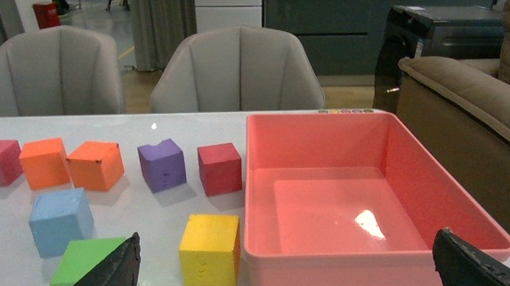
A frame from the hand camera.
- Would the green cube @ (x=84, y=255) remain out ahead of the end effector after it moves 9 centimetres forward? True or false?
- true
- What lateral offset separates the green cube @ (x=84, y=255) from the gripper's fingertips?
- Something like 0.18 metres left.
